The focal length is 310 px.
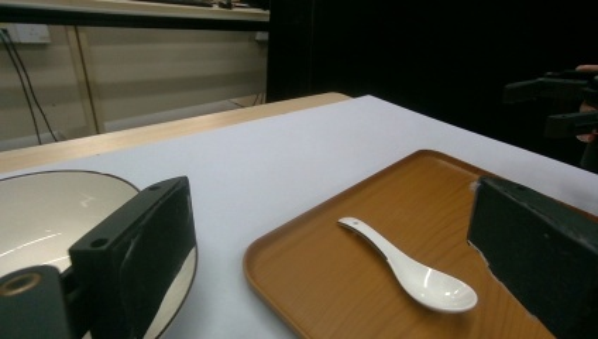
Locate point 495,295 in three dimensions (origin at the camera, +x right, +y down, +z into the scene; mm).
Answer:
(163, 104, 251)

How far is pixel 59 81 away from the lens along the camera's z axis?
1145mm

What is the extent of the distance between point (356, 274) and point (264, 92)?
73.17 inches

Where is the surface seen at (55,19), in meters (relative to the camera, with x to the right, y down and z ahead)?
(-0.639, -0.395, 0.797)

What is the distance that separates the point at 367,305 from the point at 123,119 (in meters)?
1.48

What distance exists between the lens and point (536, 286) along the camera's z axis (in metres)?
0.07

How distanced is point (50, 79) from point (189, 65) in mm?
578

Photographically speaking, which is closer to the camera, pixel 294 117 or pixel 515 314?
pixel 515 314

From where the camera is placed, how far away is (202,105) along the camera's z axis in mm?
1670

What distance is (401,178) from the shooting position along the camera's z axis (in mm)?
405

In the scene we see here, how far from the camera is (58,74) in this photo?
113.5 cm

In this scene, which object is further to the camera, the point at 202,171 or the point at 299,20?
the point at 299,20

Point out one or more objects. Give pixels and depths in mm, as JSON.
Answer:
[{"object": "white ceramic spoon", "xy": [412, 267], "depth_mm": 251}, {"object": "brown wooden tray", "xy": [318, 283], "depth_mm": 241}, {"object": "white bowl", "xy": [50, 212], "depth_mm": 197}]

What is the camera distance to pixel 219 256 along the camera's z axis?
255 mm

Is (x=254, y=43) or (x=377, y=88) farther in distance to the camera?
(x=254, y=43)

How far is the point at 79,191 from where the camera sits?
0.20 metres

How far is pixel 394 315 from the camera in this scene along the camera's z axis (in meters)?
0.22

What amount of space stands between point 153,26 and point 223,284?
39.61 inches
